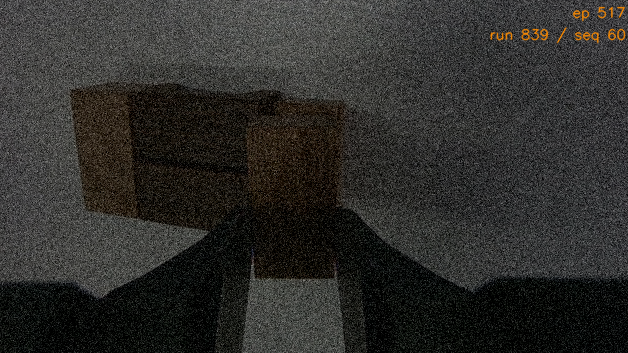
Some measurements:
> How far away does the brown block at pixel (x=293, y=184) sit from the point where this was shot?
141 millimeters
